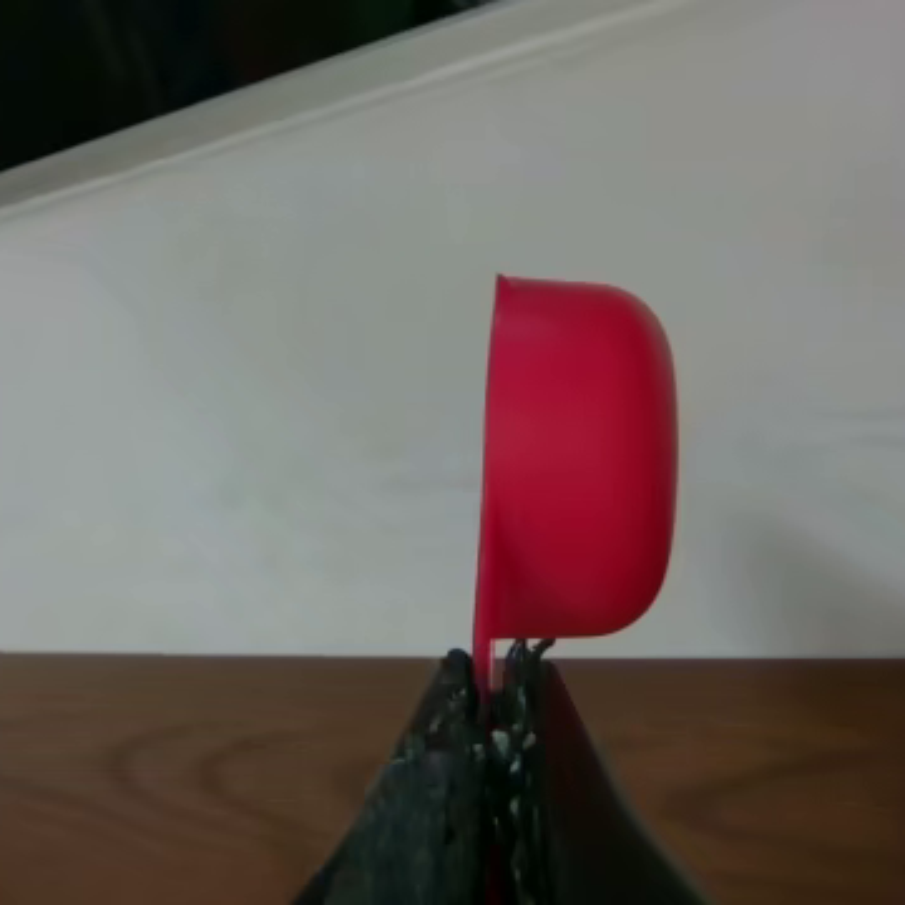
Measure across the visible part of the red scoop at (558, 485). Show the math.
True size ≈ 2.2 cm
Opposite edges: (484, 482), (673, 491)
Size in pixels = √((673 − 484)² + (491 − 482)²) = 189 px
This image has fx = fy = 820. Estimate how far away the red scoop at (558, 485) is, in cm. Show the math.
Depth = focal length × true size / size in pixels = 820 × 2.2 / 189 = 9.5 cm
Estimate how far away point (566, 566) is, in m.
0.092
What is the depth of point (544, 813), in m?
0.064
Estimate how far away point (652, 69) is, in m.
0.349
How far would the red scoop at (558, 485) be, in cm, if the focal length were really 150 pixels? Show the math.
Depth = focal length × true size / size in pixels = 150 × 2.2 / 189 = 1.7 cm
